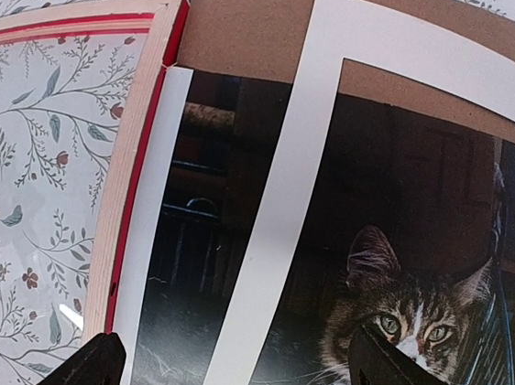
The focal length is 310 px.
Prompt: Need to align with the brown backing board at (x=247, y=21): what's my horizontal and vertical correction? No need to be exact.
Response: Go 0.01 m to the right and 0.11 m up.

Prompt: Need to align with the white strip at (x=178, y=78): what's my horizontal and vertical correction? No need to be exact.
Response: Go 0.03 m to the left and 0.07 m up.

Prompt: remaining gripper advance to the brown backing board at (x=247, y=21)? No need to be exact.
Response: About 0.15 m along the axis.

